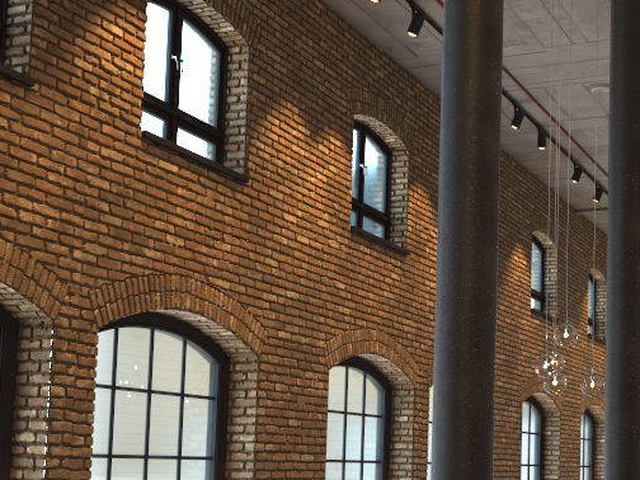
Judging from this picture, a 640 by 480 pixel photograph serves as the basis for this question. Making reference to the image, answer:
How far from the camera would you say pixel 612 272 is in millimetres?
10697

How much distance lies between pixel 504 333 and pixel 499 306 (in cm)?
50

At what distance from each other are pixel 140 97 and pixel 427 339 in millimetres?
6319

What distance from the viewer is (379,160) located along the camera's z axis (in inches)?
554

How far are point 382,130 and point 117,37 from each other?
518 cm

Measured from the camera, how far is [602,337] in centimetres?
2315

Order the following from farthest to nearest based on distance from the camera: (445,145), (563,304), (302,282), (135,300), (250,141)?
(563,304) > (302,282) > (250,141) > (135,300) > (445,145)

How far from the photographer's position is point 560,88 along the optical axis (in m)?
14.6

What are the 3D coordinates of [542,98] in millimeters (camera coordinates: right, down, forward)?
(2976, -1880, 15023)

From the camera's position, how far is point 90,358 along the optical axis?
8.57m

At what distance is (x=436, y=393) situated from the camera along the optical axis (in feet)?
21.8

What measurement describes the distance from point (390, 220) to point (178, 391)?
189 inches

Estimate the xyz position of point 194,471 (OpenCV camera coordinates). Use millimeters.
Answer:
(-1157, 2143, 10310)

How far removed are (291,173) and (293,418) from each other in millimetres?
2479

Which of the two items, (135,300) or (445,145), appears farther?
(135,300)

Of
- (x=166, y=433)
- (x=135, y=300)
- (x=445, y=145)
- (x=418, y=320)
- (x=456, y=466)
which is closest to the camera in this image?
(x=456, y=466)

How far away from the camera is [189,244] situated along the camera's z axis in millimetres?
9828

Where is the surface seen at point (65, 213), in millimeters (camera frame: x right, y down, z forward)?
(-1855, -176, 8453)

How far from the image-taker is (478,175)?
6766mm

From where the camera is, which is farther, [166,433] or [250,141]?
[250,141]

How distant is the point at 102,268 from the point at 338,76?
15.3 feet

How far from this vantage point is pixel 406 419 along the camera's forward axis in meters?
13.9

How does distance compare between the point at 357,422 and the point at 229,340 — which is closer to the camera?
the point at 229,340
